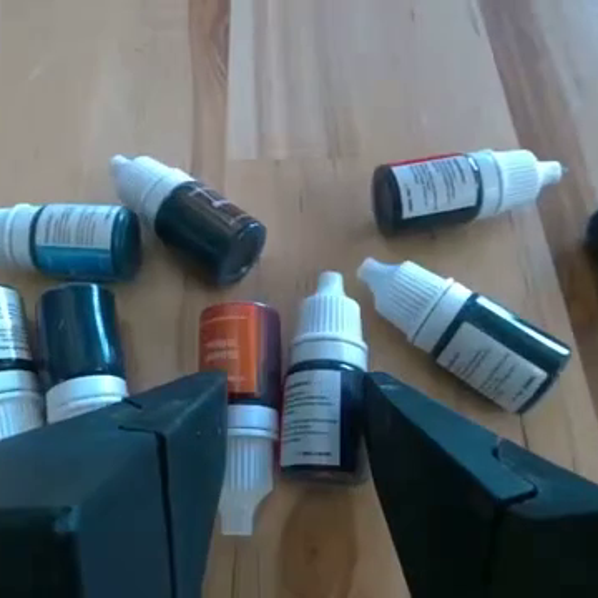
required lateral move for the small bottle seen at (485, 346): right
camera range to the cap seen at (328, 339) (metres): 0.120
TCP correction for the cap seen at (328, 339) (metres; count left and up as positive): [-0.007, 0.006]
